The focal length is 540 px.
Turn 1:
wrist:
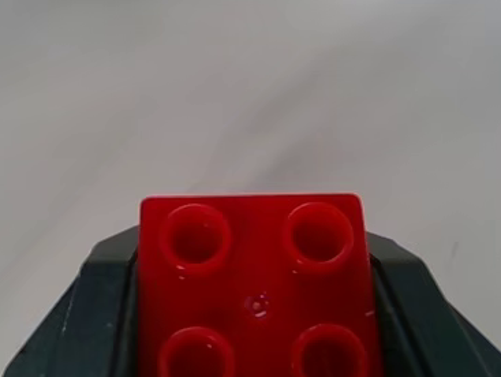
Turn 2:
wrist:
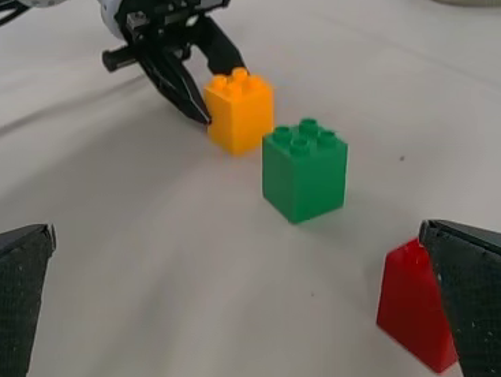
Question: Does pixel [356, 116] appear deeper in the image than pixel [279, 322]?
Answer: yes

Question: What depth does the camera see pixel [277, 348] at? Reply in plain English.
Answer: Close to 0.209 metres.

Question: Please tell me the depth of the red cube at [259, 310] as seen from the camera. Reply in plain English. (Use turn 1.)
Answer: The depth is 0.073 metres.

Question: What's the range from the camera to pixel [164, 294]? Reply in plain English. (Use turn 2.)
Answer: The camera is 0.235 metres from pixel [164, 294].

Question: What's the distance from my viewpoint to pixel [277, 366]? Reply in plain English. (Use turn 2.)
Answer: About 0.202 metres.

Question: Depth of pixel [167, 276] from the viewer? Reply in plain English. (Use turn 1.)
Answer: 0.074 metres or so.

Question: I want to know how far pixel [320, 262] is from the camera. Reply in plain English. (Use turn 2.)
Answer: Estimated at 0.251 metres.

